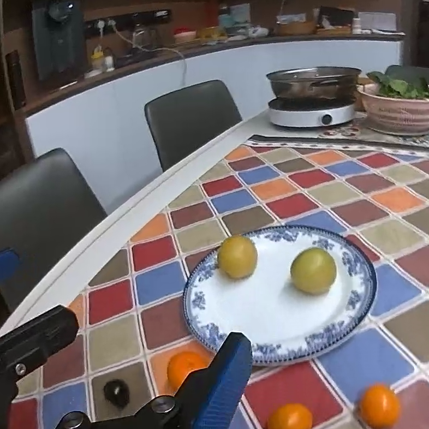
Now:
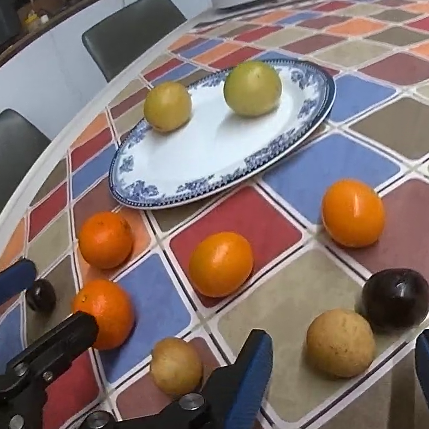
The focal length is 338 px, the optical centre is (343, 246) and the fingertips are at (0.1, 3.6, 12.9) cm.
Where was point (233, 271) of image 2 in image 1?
out of view
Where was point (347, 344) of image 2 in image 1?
out of view
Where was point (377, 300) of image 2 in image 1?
out of view
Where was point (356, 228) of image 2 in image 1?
[382, 418]
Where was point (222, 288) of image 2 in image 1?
out of view
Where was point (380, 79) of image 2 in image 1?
[410, 276]
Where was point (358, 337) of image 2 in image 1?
out of view
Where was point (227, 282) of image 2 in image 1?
out of view
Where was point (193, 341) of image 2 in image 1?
out of view
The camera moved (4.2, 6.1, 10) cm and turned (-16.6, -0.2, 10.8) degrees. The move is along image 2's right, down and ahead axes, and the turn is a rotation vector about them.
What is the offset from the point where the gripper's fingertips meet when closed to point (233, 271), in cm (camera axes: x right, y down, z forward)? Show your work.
Match in image 1: out of view, so can't triangulate
Depth ~ 15.5 cm
Right of the camera ~ -5.2 cm
Down from the camera ~ 1.2 cm
Offset = (right, down, depth) - fingertips = (-5.2, 1.2, 15.5) - (0.1, 3.6, 12.9) = (-5.3, -2.4, 2.6) cm
Between the fingers? no
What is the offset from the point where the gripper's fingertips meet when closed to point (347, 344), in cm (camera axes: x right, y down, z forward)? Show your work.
Match in image 1: out of view, so can't triangulate
Depth ~ 12.4 cm
Right of the camera = (x - centre x) * depth / focal length = (347 - 343) * 12.4 / 338 = 0.1 cm
Down from the camera = (y - centre y) * depth / focal length = (344 - 246) * 12.4 / 338 = 3.6 cm
Offset = (right, down, depth) - fingertips = (0.1, 3.6, 12.4) - (0.1, 3.6, 12.9) = (0.0, 0.0, -0.5) cm
Between the fingers? yes
